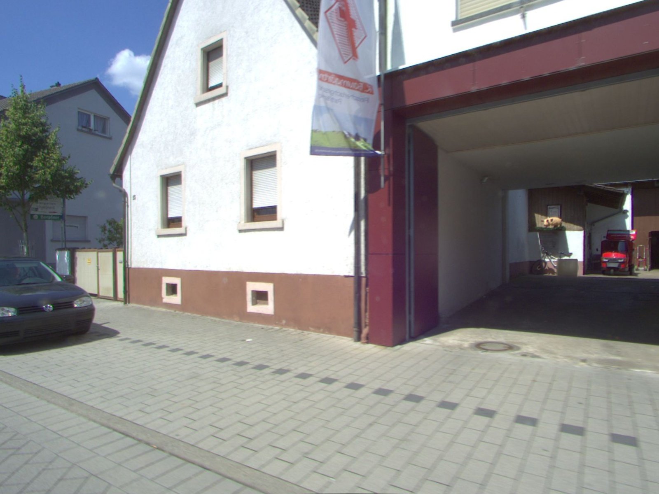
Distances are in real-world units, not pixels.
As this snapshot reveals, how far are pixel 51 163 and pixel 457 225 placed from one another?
13321mm

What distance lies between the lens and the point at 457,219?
9.19 metres

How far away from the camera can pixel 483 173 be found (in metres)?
10.9

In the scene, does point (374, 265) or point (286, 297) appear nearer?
point (374, 265)

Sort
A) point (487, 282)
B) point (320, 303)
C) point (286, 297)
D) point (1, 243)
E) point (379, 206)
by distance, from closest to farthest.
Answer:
1. point (379, 206)
2. point (320, 303)
3. point (286, 297)
4. point (487, 282)
5. point (1, 243)

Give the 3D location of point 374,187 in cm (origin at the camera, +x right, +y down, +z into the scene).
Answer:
(70, -89, 627)

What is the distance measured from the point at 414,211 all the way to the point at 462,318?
10.3 ft

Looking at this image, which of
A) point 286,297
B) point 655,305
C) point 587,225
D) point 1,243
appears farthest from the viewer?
point 587,225

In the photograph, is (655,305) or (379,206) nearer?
(379,206)

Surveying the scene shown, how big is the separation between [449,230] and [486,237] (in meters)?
3.65

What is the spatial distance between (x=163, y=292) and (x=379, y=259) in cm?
637

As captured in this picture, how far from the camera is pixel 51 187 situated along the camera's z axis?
45.9 feet

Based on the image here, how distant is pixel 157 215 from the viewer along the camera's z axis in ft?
34.4

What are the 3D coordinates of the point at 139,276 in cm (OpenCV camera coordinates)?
(-504, 76, 1102)

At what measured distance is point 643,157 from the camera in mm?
8818

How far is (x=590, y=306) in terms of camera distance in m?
9.45

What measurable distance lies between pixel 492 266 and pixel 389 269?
24.5 ft

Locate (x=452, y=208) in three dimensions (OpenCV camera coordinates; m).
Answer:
(2.71, -0.83, 8.80)

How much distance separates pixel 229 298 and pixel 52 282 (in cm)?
305

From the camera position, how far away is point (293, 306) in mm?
7483

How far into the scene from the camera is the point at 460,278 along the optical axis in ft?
30.8

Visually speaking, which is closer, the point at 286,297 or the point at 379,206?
the point at 379,206

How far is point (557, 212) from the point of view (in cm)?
1777
